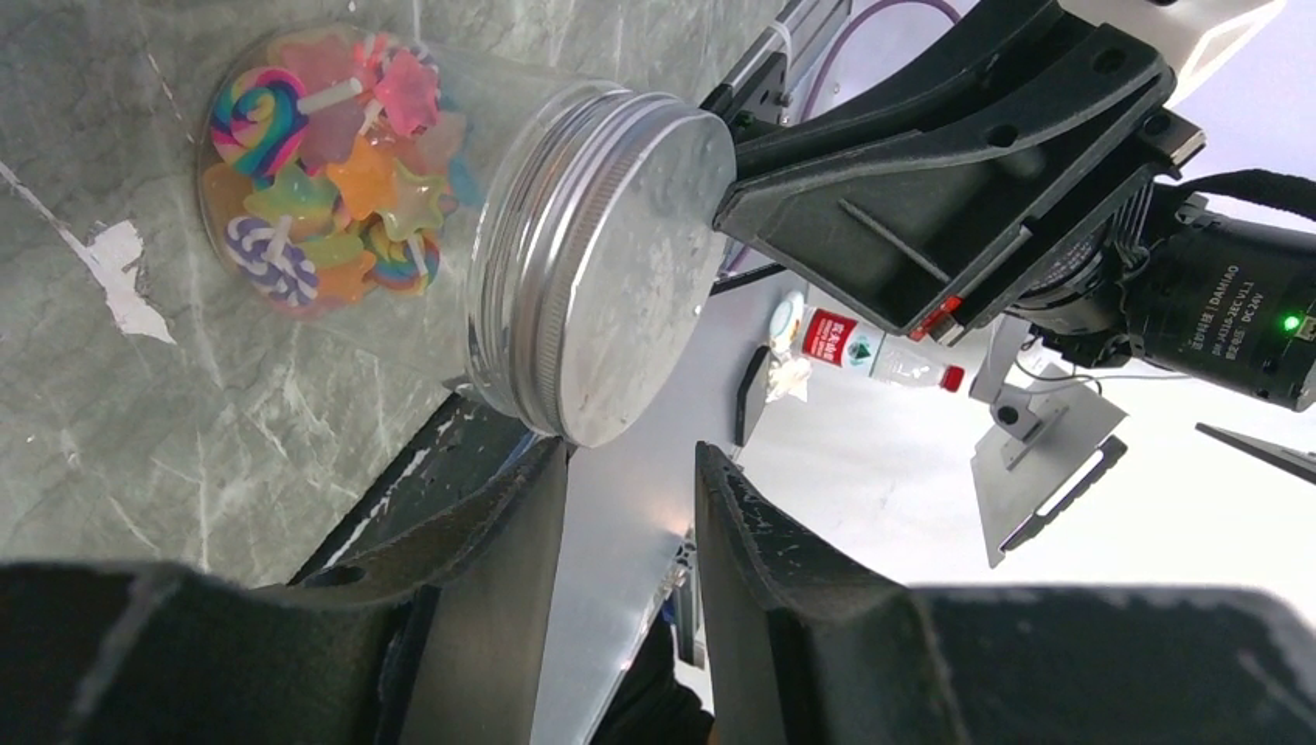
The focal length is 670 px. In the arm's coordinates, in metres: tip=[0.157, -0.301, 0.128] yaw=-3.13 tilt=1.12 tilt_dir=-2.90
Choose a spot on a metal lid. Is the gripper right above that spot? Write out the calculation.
Metal lid: pixel (637, 264)
Spot straight below the gripper: (261, 316)
Offset right in the picture ≈ 0.022 m
Offset up in the picture ≈ 0.035 m
Picture right, in the arm's axes = (cos(yaw), sin(yaw)) = (cos(-3.13), sin(-3.13)) = (-1.000, -0.012)
Picture up, in the arm's axes = (-sin(yaw), cos(yaw)) = (0.012, -1.000)
Move = offset right · picture right + offset up · picture up = 0.022 · (-1.000, -0.012) + 0.035 · (0.012, -1.000) = (-0.022, -0.035) m
New position = tip + move = (0.157, -0.301) + (-0.022, -0.035) = (0.135, -0.336) m
Length of the move = √((-0.022)² + (-0.035)²) = 0.041 m
Lined up (within 0.02 m)? 0.041 ≥ 0.02, so no
